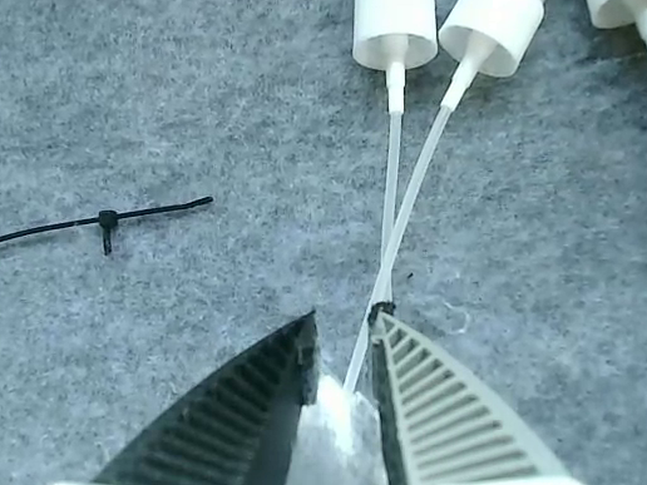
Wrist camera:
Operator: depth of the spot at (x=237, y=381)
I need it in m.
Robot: It's 0.107 m away.
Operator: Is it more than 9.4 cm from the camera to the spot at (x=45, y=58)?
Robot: yep
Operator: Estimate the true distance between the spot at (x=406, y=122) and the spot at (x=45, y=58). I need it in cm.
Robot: They're about 12.2 cm apart.
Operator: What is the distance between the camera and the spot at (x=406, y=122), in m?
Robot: Roughly 0.165 m.
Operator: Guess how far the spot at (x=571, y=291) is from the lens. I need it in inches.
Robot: Estimated at 6.0 in.
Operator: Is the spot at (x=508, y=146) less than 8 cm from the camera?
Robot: nope
